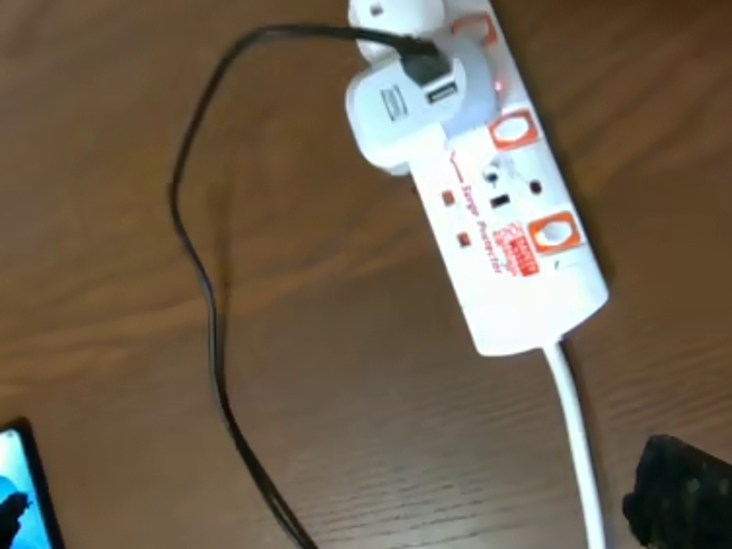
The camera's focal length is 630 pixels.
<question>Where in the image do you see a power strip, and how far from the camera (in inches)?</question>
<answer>(503, 226), 12.3 inches</answer>
